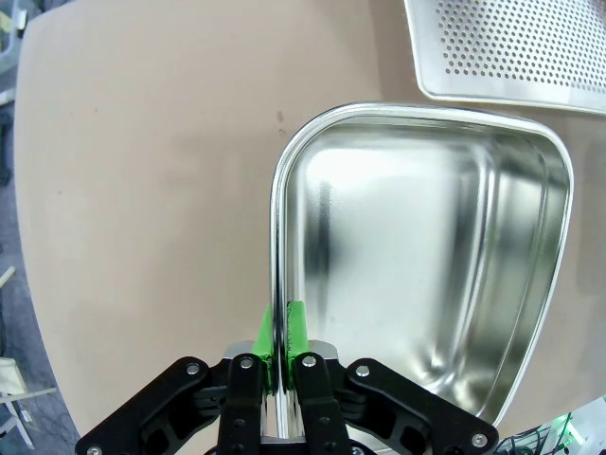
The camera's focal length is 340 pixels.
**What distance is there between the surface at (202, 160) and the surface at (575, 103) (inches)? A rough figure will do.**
About 14 inches.

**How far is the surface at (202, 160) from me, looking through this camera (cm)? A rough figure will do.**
Looks like 30 centimetres.

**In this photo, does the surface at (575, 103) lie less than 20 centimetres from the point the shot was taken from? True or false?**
False

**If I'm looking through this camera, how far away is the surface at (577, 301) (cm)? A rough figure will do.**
The camera is 34 centimetres from the surface at (577, 301).

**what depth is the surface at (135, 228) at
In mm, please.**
Estimated at 311 millimetres.

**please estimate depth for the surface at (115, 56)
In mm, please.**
Its depth is about 280 millimetres.

